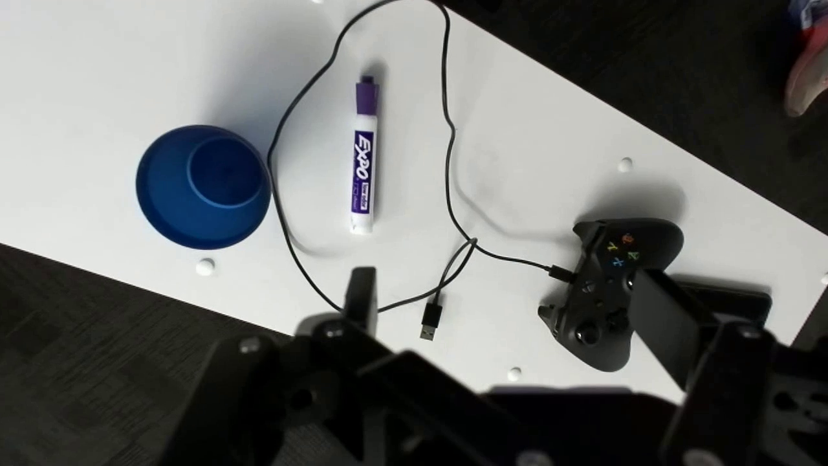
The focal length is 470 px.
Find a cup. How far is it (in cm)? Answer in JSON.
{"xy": [165, 188], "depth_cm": 30.5}
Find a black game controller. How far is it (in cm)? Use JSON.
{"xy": [598, 301], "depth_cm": 42.3}
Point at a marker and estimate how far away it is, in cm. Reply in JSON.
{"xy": [365, 155], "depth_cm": 37.4}
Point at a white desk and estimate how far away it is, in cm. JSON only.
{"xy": [531, 123], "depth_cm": 40.7}
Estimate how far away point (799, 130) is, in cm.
118.9
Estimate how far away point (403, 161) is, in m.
0.39
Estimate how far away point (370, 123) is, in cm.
37.0
